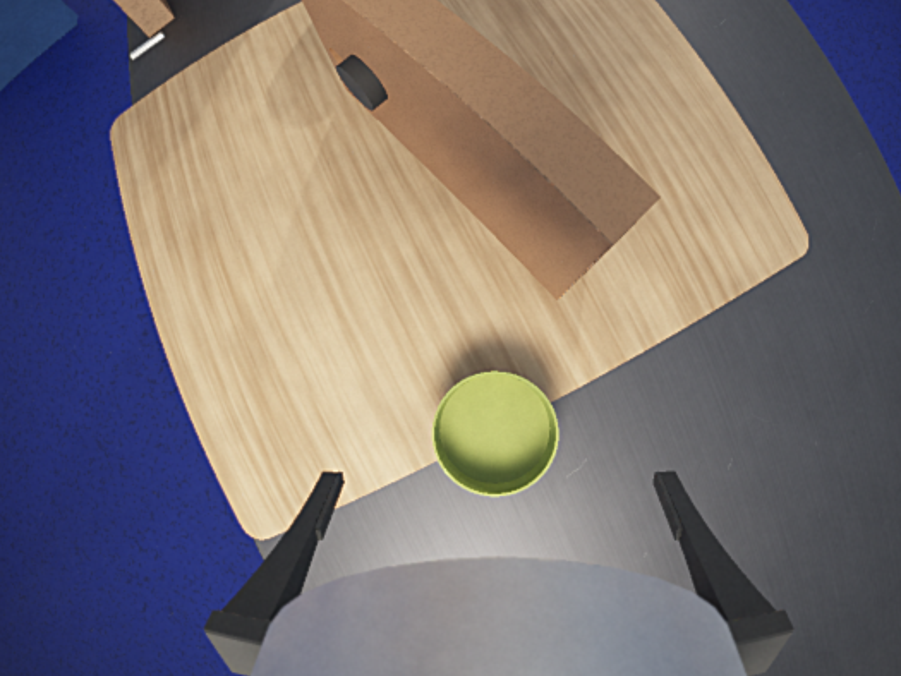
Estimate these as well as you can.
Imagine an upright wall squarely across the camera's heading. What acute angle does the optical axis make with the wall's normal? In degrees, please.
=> ~84 deg
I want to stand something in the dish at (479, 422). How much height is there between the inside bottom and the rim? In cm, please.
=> ~2.1 centimeters
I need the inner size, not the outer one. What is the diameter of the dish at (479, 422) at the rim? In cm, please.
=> ~6.3 centimeters
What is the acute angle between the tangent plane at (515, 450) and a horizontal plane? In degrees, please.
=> ~0 deg
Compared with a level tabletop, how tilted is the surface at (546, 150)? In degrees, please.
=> ~0 deg
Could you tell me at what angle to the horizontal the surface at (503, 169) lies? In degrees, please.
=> ~90 deg
